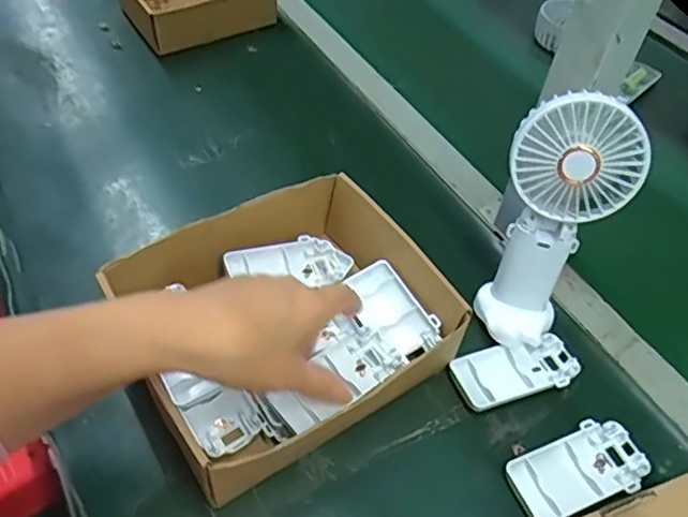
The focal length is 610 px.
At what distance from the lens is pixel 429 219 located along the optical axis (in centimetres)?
68.4

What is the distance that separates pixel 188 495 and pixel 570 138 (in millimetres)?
347

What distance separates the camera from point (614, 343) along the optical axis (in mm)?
497

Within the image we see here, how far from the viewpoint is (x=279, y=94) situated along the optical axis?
68.5cm

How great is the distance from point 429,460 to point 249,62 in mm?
507

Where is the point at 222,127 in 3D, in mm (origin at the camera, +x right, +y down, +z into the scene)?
(-132, -143, 663)

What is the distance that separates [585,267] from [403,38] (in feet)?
1.558

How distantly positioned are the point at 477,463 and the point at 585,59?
0.289 metres

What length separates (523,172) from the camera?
16.89 inches

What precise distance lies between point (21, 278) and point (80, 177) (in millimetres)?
139

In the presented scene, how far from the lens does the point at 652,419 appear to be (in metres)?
0.457

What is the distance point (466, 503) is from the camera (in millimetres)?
414

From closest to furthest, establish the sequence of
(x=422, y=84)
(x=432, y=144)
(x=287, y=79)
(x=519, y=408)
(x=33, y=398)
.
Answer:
(x=33, y=398) → (x=519, y=408) → (x=432, y=144) → (x=287, y=79) → (x=422, y=84)

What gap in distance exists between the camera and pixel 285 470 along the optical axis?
414 mm

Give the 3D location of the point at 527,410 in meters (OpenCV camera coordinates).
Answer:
(0.137, 0.113, 0.456)

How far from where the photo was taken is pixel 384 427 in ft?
1.441

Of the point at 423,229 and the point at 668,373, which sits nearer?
the point at 668,373

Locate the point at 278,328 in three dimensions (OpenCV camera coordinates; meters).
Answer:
(-0.038, 0.040, 0.348)

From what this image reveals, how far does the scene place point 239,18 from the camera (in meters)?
0.750

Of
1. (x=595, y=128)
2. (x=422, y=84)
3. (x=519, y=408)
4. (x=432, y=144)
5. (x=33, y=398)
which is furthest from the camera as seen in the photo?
(x=422, y=84)

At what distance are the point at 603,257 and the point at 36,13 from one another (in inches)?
31.53

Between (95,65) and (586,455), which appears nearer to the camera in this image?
(586,455)

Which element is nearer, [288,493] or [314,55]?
[288,493]
